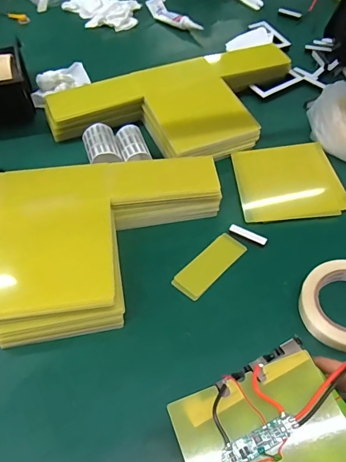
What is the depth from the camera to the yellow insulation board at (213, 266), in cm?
50.0
